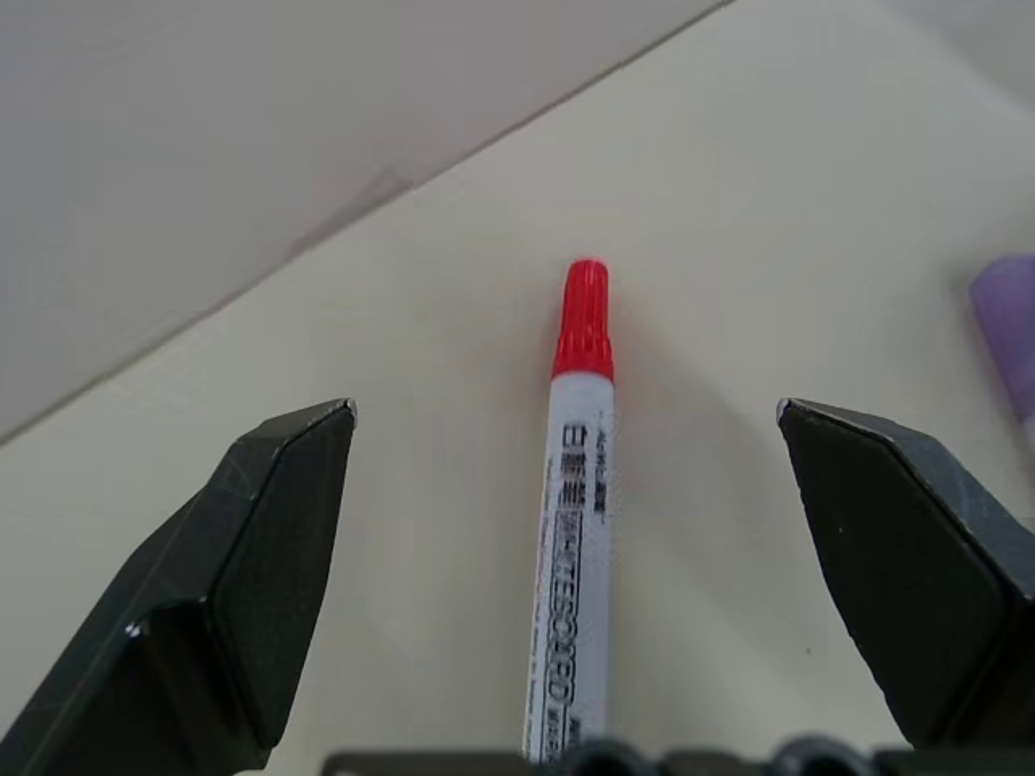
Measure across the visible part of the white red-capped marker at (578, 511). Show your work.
True size ≈ 1.3 cm
Edge pixels: (542, 509), (609, 513)
Size in pixels = √((609 - 542)² + (513 - 509)²) = 67 px
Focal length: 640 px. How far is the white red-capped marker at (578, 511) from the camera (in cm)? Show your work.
Depth = focal length × true size / size in pixels = 640 × 1.3 / 67 = 12.4 cm
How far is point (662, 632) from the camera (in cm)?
11.9
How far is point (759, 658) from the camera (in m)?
0.113
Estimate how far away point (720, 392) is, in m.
0.140
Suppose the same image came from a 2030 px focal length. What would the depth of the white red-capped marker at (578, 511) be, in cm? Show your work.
Depth = focal length × true size / size in pixels = 2030 × 1.3 / 67 = 39.4 cm
